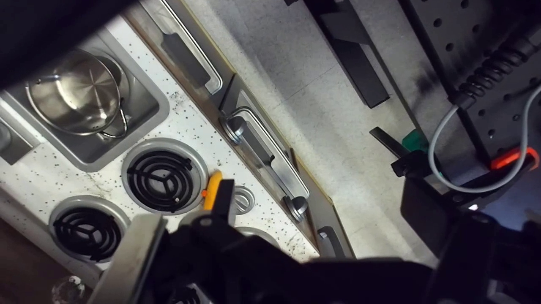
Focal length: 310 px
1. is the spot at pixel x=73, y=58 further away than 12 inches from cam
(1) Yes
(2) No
1
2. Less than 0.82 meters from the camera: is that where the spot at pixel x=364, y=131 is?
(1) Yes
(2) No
2
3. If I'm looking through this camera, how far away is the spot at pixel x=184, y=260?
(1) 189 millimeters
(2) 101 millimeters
2
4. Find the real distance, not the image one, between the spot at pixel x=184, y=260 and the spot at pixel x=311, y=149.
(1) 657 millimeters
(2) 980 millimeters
2
